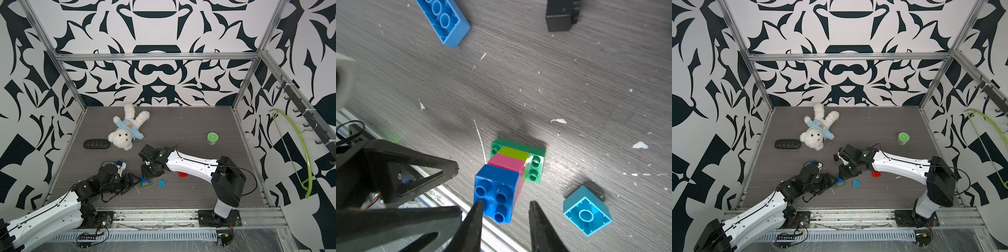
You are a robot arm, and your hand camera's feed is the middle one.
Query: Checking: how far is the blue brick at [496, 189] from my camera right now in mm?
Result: ~111mm.
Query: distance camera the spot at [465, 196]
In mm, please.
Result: ~234mm.
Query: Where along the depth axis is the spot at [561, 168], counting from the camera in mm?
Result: ~161mm.
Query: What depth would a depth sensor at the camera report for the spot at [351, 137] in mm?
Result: ~295mm.
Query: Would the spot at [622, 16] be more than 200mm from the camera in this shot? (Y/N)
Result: N.
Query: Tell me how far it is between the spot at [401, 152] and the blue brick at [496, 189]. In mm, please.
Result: ~102mm.
